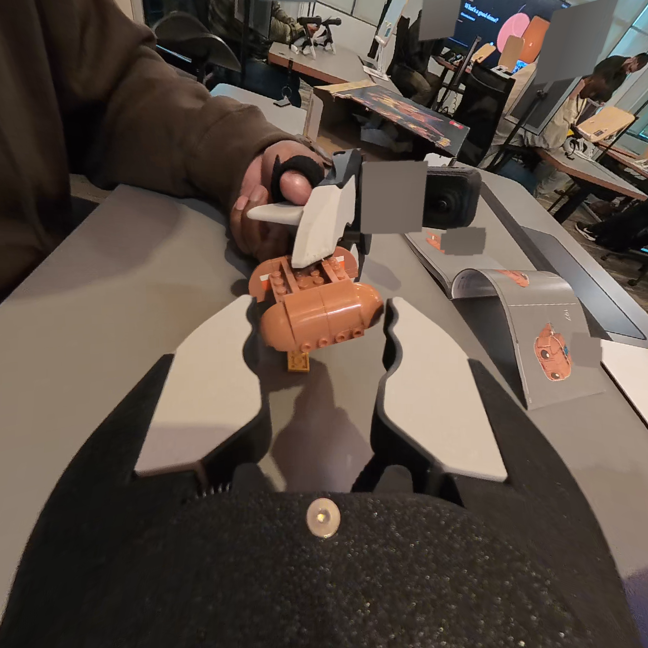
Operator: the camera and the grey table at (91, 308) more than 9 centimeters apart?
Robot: Yes
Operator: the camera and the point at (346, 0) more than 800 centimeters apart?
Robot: No
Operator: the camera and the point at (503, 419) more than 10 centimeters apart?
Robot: No
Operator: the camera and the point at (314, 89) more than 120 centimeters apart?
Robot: No
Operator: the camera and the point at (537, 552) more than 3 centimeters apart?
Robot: Yes
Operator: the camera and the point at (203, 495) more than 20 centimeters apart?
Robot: No
